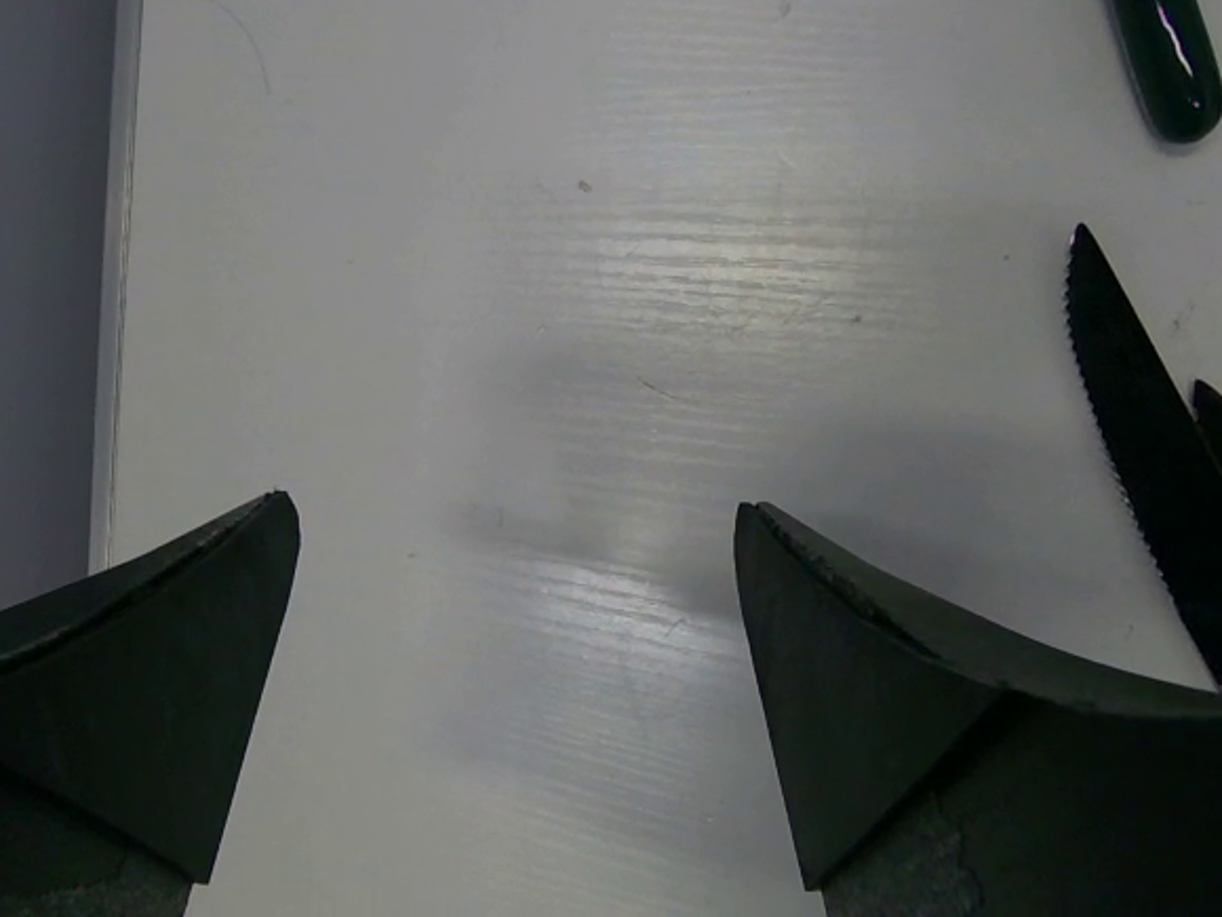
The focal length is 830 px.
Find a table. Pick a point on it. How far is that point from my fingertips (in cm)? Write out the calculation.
Where the fingertips would meet: pixel (512, 514), depth ≈ 14.9 cm
Table: pixel (569, 224), depth ≈ 21.9 cm
Ahead = object depth - fingertip depth = 21.9 - 14.9 = 7.0 cm
Right of the fingertips ≈ 1.3 cm
Down from the fingertips ≈ -6.9 cm
Distance = sqrt(ahead^2 + right^2 + down^2) = sqrt(7.0^2 + 1.3^2 + (-6.9)^2) = 9.9 cm
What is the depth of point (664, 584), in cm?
21.6
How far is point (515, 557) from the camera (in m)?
0.228
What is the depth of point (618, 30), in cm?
21.3
